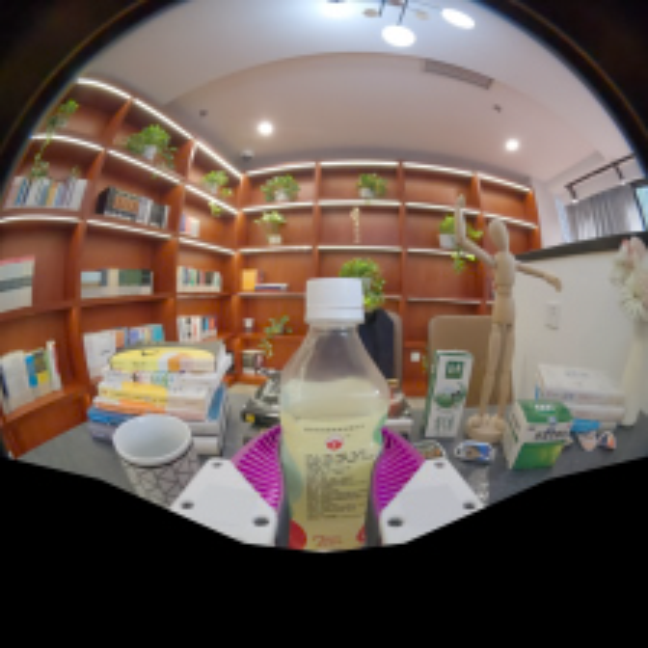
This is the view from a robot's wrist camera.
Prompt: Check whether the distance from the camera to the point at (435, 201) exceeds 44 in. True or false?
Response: true

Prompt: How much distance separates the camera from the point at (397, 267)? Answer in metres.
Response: about 2.25 m

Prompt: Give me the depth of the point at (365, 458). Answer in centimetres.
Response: about 10 cm

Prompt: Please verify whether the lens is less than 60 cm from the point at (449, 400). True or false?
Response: true

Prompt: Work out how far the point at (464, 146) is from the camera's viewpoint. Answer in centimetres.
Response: about 159 cm

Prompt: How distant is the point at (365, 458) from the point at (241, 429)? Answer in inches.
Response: about 12 in

